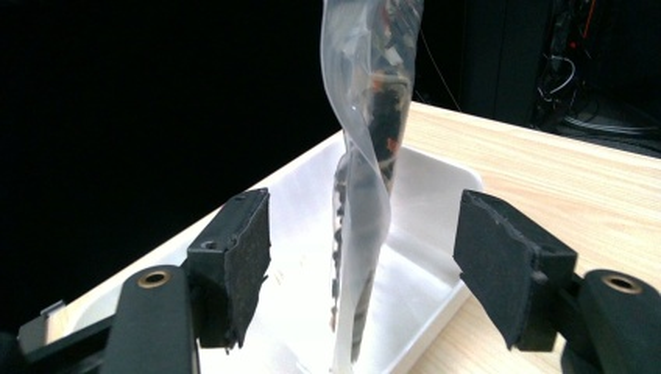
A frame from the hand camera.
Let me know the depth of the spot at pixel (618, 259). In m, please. Roughly 0.246 m.
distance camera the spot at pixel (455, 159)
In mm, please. Close to 377 mm.
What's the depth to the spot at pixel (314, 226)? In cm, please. That's 30.8 cm.
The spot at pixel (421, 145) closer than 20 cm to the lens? no
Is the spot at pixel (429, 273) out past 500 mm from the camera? no
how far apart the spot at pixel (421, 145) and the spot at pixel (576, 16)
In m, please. I get 1.439 m.
